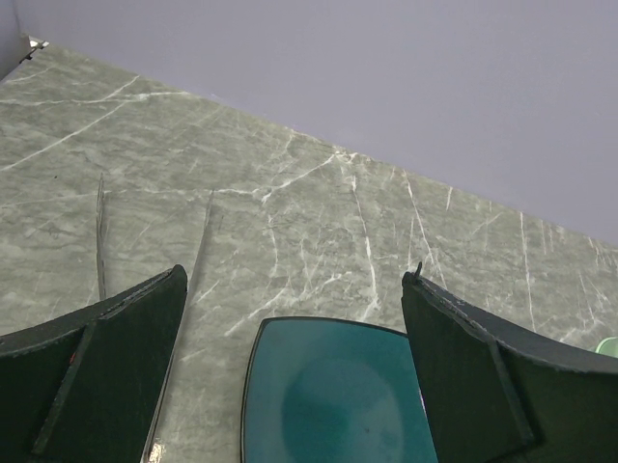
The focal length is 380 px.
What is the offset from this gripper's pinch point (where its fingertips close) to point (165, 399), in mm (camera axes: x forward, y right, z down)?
(154, -109, 117)

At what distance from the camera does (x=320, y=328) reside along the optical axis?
36.6cm

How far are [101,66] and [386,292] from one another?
47.8 centimetres

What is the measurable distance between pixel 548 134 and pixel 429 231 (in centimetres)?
23.4

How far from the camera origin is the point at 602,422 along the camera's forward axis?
0.171ft

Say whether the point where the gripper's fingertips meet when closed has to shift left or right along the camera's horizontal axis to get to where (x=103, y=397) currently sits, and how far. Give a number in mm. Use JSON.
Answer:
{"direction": "left", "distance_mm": 44}

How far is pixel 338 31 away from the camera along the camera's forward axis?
0.470 meters

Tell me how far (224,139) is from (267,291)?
0.228 meters

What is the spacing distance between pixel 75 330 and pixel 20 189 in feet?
1.198

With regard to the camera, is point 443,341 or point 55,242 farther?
point 55,242

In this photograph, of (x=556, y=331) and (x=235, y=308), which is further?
(x=556, y=331)

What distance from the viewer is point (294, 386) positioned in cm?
32.9

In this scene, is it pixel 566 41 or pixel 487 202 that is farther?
pixel 487 202

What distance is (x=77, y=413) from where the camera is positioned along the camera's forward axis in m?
0.081

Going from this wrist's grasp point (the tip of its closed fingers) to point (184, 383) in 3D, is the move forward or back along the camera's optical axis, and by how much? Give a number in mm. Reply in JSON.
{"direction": "forward", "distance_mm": 166}

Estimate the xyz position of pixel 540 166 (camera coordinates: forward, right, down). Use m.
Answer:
(0.602, 0.374, -0.109)

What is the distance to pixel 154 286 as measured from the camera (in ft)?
0.397

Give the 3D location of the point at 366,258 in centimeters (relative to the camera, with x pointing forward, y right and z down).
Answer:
(47.2, 7.3, 3.0)

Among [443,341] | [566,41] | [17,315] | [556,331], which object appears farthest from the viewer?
[556,331]

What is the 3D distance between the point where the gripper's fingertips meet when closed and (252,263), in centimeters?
26.4

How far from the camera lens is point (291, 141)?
1.815 ft

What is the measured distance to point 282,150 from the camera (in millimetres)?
535

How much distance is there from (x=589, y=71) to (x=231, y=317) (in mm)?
540

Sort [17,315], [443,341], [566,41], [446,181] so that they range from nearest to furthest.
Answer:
[443,341]
[17,315]
[566,41]
[446,181]

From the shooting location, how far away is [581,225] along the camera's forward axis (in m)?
0.694

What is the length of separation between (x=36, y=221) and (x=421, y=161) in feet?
1.707

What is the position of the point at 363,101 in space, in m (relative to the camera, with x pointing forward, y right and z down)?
(0.539, 0.080, -0.189)
